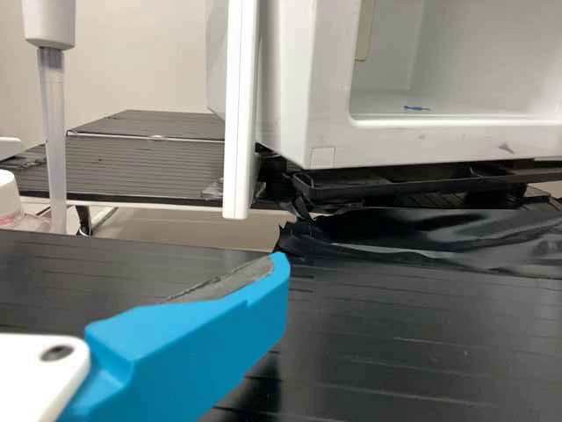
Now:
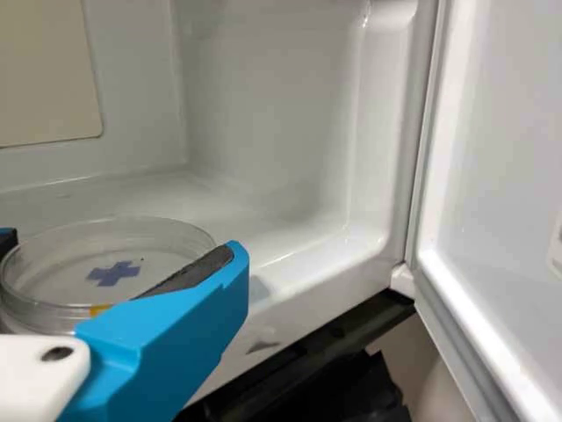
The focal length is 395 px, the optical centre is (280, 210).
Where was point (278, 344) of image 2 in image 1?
[494, 153]
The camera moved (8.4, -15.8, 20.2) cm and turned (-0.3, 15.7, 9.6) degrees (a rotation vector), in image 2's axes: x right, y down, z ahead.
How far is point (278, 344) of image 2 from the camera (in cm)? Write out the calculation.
Match in image 1: (494, 153)
Lens distortion: small
With the camera's turn undone = (494, 153) rotated by (0.3, -15.7, -9.6) degrees = (359, 133)
Parallax in y = 133 − 344 = -211 px
Pixels from centre = 133 − 210 = -77 px
Depth = (focal length × move down − pixels from centre × move ahead) ÷ parallax = (395 × (-15.8) − (-77) × 20.2) ÷ (-211) = (-6241 − (-1555.4)) ÷ (-211) = -4685.6 ÷ (-211) = 22.2 cm
